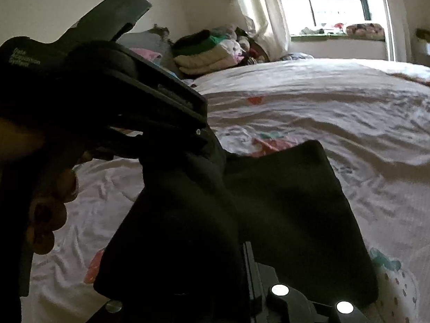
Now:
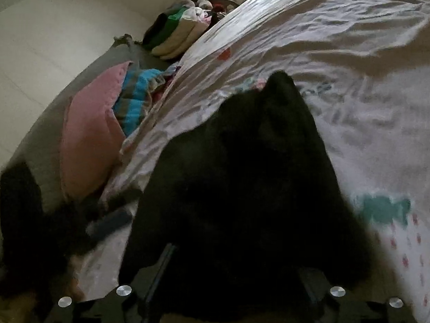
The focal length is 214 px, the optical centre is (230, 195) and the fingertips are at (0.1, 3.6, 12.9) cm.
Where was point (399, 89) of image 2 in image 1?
[403, 193]
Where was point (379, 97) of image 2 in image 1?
[387, 194]
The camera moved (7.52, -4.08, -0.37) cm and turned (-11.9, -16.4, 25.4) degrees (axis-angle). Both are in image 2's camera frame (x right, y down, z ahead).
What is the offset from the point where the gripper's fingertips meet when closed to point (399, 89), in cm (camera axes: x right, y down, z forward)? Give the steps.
Same point in image 1: (403, 193)
Lens distortion: too large to triangulate
Estimated depth ≈ 11.3 cm
Right of the camera ≈ 13.4 cm
Down from the camera ≈ -8.4 cm
From the fingertips = (right, down, depth) − fingertips = (13.4, -8.4, 11.3) − (0.1, 3.6, 12.9) = (13.3, -12.0, -1.6) cm
Between the fingers? no
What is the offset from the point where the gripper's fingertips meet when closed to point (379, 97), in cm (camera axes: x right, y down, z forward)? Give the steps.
Same point in image 1: (387, 194)
Lens distortion: too large to triangulate
Estimated depth ≈ 12.8 cm
Right of the camera ≈ 12.1 cm
Down from the camera ≈ -7.9 cm
From the fingertips = (right, down, depth) − fingertips = (12.1, -7.9, 12.8) − (0.1, 3.6, 12.9) = (12.0, -11.5, -0.1) cm
Between the fingers? no
